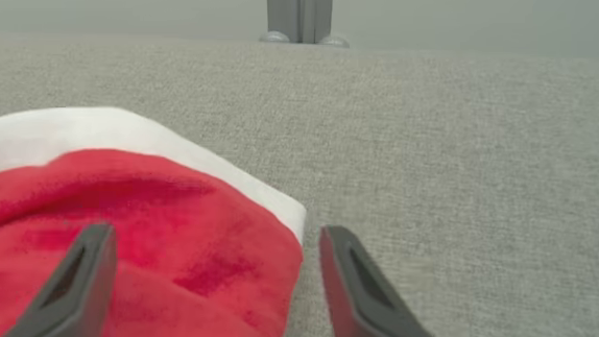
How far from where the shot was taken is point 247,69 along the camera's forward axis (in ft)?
0.967

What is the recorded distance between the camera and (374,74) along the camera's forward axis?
0.962 feet

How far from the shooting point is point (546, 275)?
0.579 ft

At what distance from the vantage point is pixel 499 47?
1.972ft

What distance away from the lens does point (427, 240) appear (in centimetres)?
18.7

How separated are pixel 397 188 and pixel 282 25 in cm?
45.5

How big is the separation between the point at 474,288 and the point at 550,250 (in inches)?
1.28

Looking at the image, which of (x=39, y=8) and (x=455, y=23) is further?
(x=39, y=8)

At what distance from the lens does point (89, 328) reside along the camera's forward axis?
8.1 centimetres

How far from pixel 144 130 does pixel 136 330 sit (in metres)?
0.059

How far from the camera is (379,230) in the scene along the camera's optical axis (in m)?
0.189

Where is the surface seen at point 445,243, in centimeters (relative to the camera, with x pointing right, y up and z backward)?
(4.8, -2.6, -18.5)

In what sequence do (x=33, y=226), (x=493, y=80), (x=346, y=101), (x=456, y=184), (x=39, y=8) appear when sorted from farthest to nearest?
(x=39, y=8), (x=493, y=80), (x=346, y=101), (x=456, y=184), (x=33, y=226)

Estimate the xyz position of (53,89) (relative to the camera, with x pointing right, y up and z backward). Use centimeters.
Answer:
(-13.7, 4.6, -27.5)

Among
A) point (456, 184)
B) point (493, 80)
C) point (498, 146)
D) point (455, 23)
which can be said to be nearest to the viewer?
point (456, 184)

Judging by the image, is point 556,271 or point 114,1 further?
point 114,1

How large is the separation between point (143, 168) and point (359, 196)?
9.7 centimetres

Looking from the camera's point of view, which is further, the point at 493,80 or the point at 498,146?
the point at 493,80

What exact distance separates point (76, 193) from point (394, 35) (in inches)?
20.87

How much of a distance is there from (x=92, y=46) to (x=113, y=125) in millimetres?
212

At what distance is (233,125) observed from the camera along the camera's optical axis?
0.241m

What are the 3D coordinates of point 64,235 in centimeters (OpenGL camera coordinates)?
(-5.9, -1.7, -12.1)

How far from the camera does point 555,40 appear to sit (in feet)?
1.930
